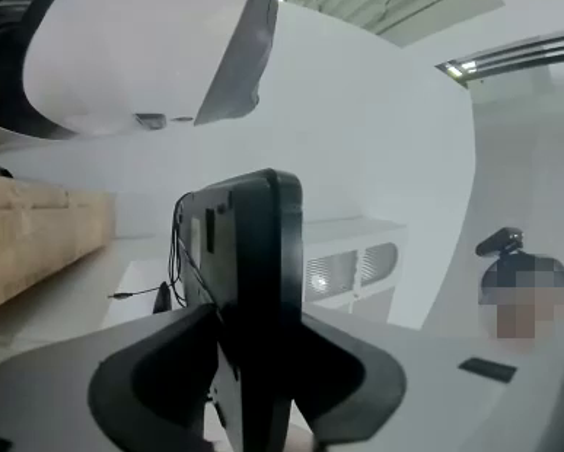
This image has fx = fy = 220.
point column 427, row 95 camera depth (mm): 1387
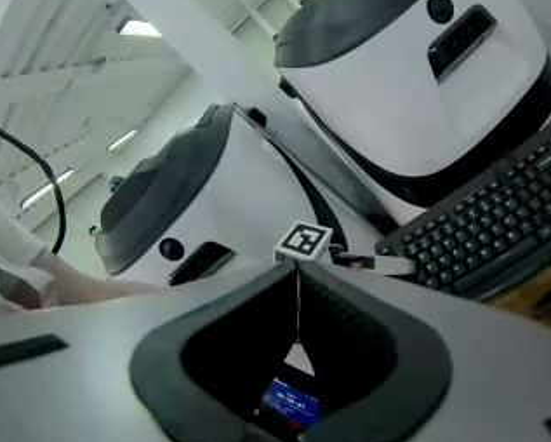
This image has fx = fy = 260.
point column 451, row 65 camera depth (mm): 321
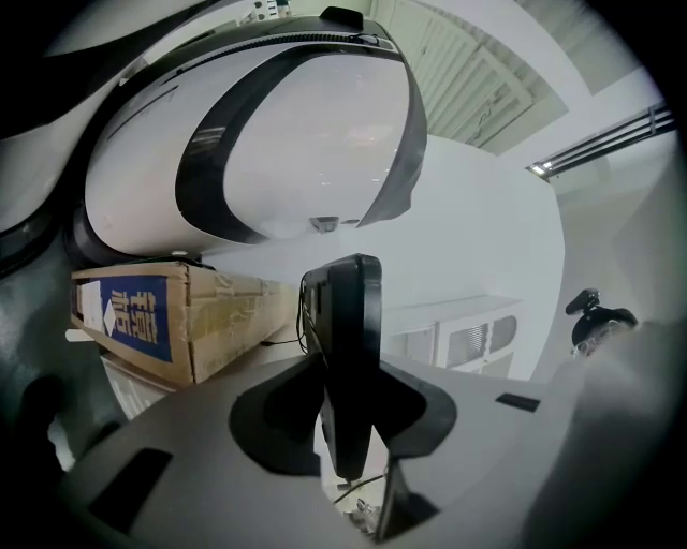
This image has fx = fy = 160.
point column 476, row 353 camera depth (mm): 592
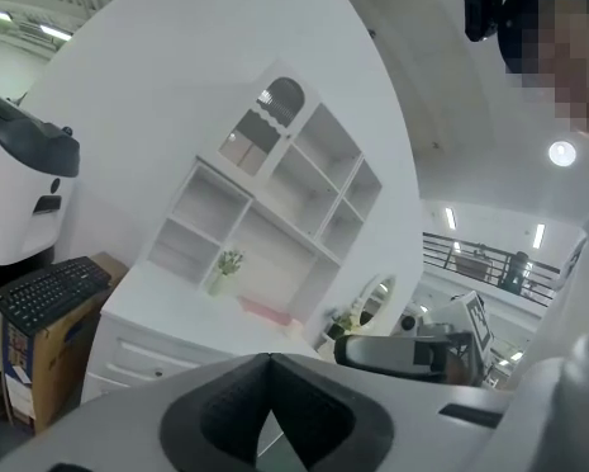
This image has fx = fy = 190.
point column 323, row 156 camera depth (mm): 1241
